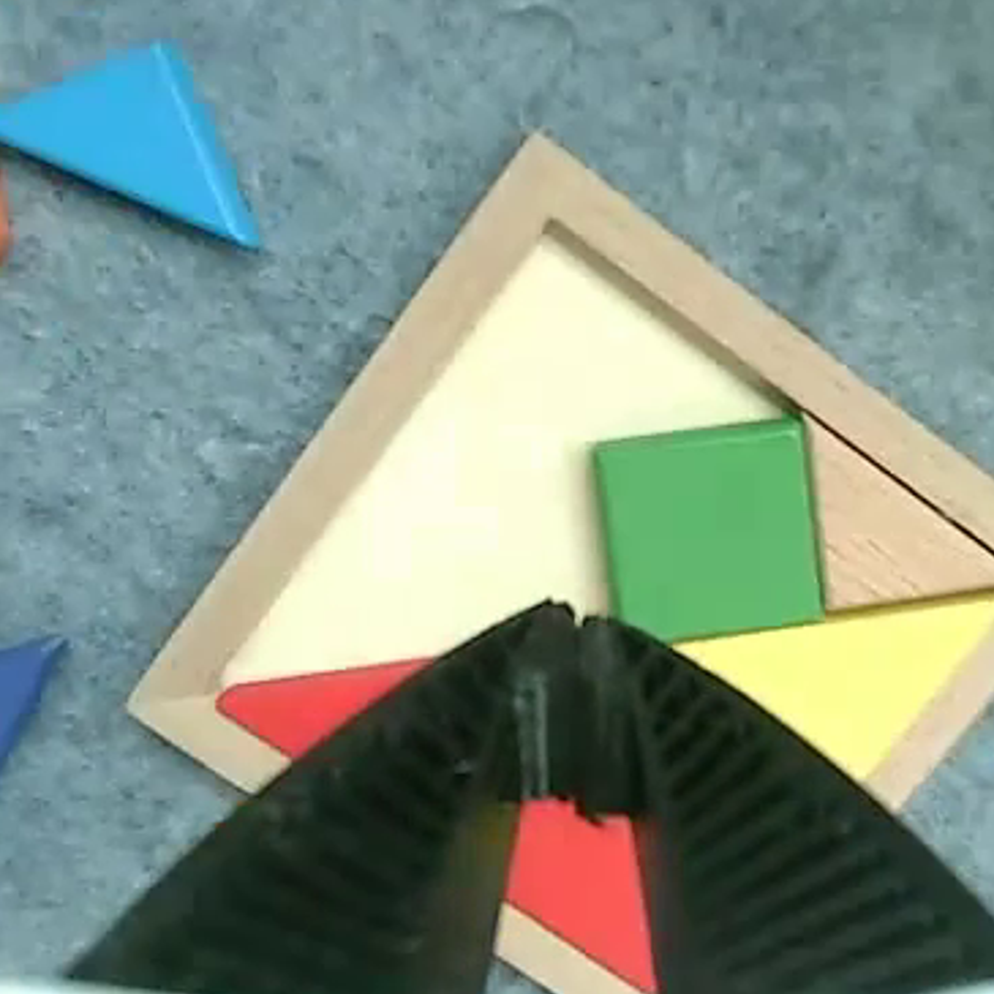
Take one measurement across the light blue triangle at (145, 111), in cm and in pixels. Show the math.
Physical size ≈ 2.4 cm
Edges: (112, 191), (172, 48)
Size in pixels = √((172 − 112)² + (191 − 48)²) = 155 px
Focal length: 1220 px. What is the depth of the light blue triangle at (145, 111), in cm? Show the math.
Depth = focal length × physical size / size in pixels = 1220 × 2.4 / 155 = 18.9 cm
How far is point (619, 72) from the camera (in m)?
0.201
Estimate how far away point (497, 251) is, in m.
0.198
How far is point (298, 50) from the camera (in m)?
0.200
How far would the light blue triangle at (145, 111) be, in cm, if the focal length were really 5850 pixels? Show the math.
Depth = focal length × physical size / size in pixels = 5850 × 2.4 / 155 = 90.6 cm
